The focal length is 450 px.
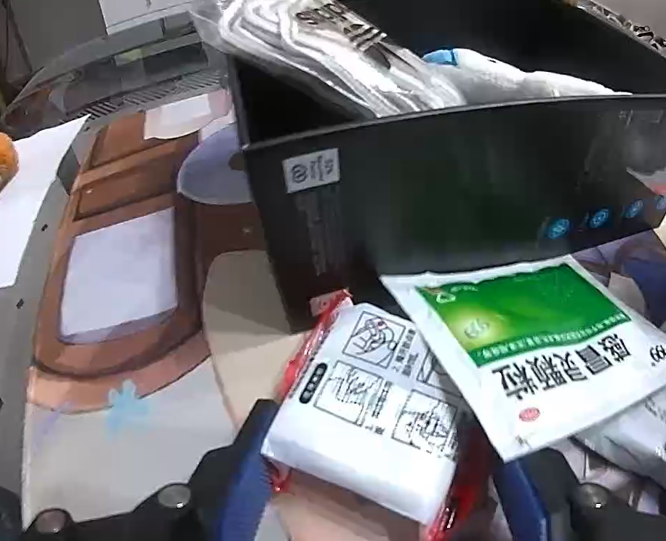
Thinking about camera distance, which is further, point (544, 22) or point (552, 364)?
point (544, 22)

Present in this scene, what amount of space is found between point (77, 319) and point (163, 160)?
106 millimetres

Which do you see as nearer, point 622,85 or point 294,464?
point 294,464

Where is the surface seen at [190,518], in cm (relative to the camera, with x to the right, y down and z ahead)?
(-2.8, 4.5, 7.1)

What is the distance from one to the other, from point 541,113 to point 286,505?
0.433ft

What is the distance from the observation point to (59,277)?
182mm

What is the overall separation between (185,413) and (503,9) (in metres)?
0.233

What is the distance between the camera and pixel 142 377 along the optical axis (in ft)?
0.476

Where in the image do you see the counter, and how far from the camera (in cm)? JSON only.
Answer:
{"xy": [112, 391], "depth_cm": 14.2}

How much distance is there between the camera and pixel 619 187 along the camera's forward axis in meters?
0.141

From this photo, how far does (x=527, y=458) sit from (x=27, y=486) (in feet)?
0.530

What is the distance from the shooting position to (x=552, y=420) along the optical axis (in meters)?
0.095

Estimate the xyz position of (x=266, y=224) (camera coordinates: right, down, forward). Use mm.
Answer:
(-17, -12, 114)

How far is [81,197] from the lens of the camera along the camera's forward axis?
22.1 cm

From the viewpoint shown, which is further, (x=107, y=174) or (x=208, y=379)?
(x=107, y=174)

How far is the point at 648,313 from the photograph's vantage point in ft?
0.468

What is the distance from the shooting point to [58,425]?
0.134 m

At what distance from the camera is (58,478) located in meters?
0.121
